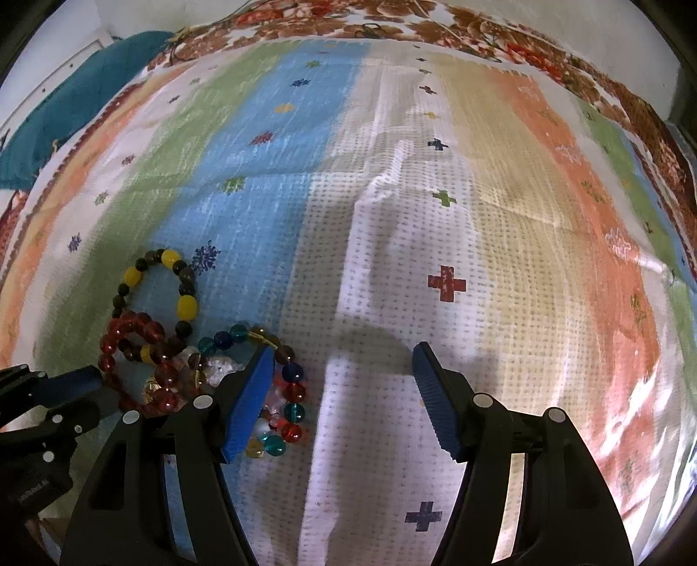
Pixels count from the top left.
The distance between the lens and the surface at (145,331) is 0.115 m.
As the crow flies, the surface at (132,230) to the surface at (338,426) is 0.208 m.
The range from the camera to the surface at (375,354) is 0.118 m.
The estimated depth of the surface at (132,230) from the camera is 0.161 m.
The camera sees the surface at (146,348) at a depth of 0.119 m.
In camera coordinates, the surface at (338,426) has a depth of 0.105 m.
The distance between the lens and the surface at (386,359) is 0.117 m.
